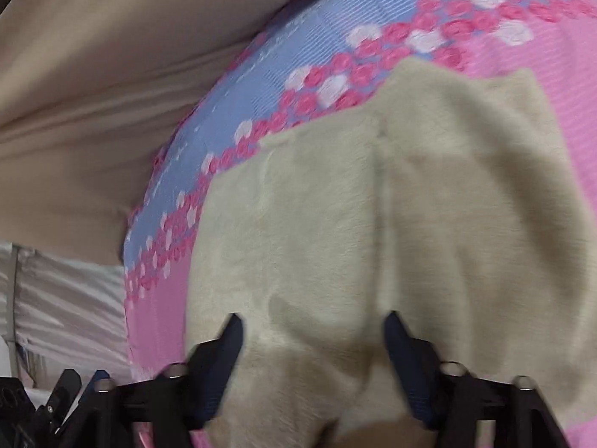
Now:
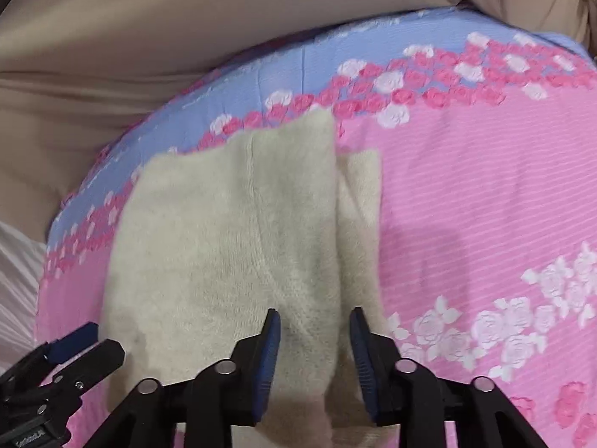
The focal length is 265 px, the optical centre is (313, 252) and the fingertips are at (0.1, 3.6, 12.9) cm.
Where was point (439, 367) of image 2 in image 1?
out of view
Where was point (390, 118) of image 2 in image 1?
[512, 35]
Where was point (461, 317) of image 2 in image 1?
out of view
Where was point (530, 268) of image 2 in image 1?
out of view
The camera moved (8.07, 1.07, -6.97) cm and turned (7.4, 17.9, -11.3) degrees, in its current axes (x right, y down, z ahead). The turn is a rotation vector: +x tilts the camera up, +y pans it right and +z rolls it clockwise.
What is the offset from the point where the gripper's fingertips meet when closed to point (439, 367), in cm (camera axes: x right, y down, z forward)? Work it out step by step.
Same point in image 1: out of view, so can't triangulate
Estimated depth: about 19.0 cm
Right of the camera: about 10.6 cm
Down from the camera: about 9.7 cm
From the fingertips = (right, down, depth) - fingertips = (10.6, 9.7, 19.0) - (0.1, 3.6, 12.9) = (10.5, 6.1, 6.1) cm
Between the fingers? no
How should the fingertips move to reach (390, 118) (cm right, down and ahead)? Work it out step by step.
Same point in image 1: (512, 35)
Lens distortion: too large to triangulate
Estimated depth: about 27.4 cm
Right of the camera: about 9.1 cm
Down from the camera: about -15.8 cm
From the fingertips = (right, down, depth) - fingertips = (9.1, -15.8, 27.4) - (0.1, 3.6, 12.9) = (9.0, -19.4, 14.5) cm
Between the fingers? no
